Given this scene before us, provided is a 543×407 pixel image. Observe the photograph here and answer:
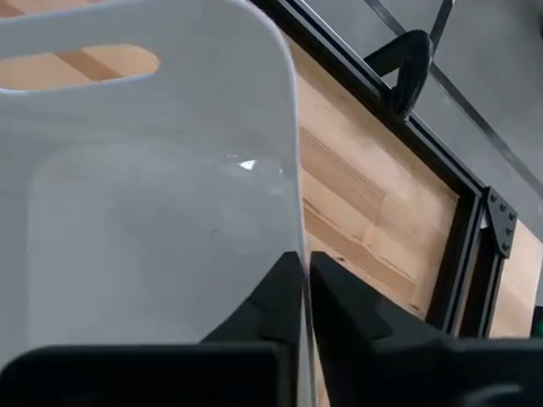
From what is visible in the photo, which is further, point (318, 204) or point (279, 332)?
point (318, 204)

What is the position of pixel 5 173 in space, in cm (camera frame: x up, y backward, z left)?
(1.6, -19.7, 14.4)

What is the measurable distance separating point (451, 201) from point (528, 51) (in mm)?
2676

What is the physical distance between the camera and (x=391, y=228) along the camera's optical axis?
0.36 meters

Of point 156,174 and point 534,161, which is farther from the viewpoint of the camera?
point 534,161

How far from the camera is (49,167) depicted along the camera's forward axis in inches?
7.95

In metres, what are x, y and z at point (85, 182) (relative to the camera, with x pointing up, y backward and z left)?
(0.011, -0.201, 0.102)

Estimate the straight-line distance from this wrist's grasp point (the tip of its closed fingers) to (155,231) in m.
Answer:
0.12

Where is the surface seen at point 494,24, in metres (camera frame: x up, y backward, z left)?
(1.096, -2.219, -1.364)

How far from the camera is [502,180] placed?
2.04 metres

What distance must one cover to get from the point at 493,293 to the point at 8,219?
440 millimetres

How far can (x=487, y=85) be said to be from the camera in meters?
2.08

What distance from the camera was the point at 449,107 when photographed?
6.139 ft

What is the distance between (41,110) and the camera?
18.6 centimetres

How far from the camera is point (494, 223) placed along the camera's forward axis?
405 millimetres

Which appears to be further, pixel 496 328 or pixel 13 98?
pixel 496 328

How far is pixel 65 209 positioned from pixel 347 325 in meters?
0.19

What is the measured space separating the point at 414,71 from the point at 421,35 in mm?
40

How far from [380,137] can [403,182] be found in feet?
0.17

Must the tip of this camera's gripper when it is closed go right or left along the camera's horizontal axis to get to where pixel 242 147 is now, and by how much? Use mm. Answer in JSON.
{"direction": "left", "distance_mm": 26}

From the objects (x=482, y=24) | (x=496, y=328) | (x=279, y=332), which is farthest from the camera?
(x=482, y=24)

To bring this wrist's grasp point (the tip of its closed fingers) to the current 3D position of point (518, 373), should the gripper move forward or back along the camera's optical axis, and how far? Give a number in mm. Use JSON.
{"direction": "back", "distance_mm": 74}

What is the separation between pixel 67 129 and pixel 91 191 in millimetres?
35

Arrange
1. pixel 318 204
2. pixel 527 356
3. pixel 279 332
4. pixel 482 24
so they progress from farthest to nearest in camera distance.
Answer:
1. pixel 482 24
2. pixel 318 204
3. pixel 279 332
4. pixel 527 356

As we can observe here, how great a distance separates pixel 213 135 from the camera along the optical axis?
7.34 inches

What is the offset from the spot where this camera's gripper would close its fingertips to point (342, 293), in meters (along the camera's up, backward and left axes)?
(0.000, 0.033, -0.004)

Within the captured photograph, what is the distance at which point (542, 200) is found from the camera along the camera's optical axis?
2221 mm
